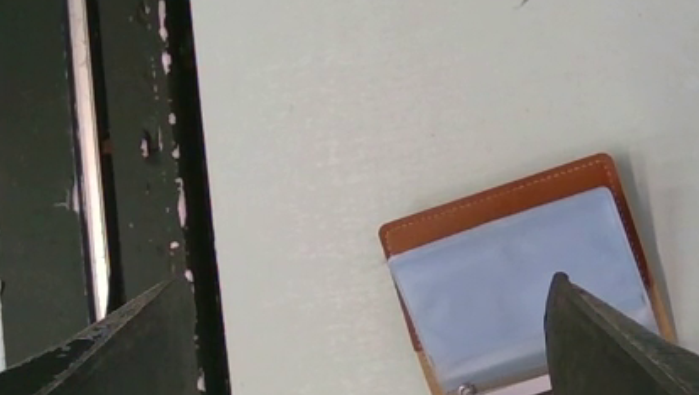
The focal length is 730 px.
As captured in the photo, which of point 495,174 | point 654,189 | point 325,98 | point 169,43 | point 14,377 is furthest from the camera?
point 169,43

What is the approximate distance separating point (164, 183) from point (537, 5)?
7.93 inches

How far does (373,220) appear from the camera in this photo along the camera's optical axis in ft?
1.111

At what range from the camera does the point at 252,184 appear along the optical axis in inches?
14.22

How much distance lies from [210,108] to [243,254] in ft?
0.250

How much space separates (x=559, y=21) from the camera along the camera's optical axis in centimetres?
31.6

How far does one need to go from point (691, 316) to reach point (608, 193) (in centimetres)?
6.3

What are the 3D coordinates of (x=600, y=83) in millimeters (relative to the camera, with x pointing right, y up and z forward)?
(107, 49, 309)

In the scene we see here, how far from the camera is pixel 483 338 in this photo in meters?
0.304

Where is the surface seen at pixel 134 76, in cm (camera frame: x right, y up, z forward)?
(-11.3, 6.3, 38.8)

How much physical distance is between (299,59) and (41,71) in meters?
0.151

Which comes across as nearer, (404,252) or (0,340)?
(404,252)

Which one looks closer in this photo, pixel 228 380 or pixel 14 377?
pixel 14 377

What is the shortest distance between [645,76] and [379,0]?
126 millimetres

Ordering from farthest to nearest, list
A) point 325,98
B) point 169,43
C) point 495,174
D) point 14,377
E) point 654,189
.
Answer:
point 169,43 > point 325,98 > point 495,174 > point 654,189 > point 14,377

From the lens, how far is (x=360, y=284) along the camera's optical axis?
1.111 feet

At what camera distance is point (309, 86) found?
355 millimetres

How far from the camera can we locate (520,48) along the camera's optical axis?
32.1 centimetres

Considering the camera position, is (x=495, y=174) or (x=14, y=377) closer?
(x=14, y=377)

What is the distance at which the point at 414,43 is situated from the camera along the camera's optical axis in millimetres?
338

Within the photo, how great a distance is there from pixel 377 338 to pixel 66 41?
233mm

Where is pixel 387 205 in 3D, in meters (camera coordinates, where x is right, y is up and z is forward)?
(0.018, -0.004, 0.337)

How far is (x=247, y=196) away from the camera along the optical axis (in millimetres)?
362
